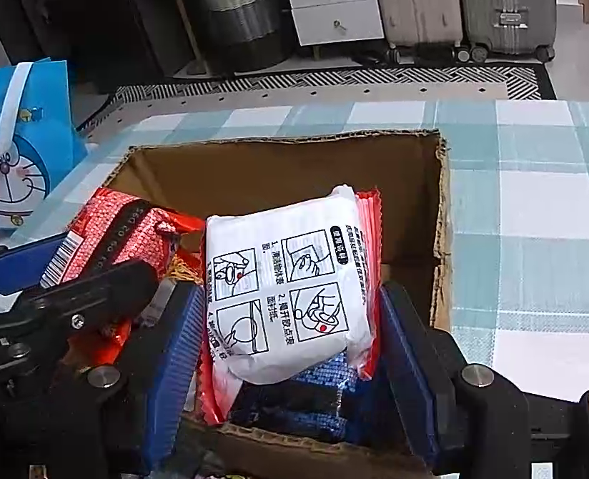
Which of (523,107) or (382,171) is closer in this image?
(382,171)

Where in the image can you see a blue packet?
[304,397]

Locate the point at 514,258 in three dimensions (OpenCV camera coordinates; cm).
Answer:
(16.0, 1.8, 29.4)

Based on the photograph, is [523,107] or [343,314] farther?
[523,107]

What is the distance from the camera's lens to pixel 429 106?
46.4 cm

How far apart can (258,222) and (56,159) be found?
597 mm

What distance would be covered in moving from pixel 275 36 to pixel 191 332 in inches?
83.23

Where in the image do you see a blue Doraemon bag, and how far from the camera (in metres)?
(10, 149), 0.577 metres

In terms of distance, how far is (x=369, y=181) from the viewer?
25.9cm

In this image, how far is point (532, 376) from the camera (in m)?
0.229

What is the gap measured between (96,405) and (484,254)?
293mm

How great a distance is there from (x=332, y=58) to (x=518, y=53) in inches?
35.23

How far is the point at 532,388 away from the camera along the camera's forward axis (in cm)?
22.3

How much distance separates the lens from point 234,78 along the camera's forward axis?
2.119 m

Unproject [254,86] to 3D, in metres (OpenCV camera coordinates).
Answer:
(-0.187, -0.718, 1.974)

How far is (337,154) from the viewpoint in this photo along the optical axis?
25.2 cm

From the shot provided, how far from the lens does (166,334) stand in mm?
93

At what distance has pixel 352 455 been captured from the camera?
0.401 feet

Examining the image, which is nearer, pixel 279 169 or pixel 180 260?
pixel 180 260
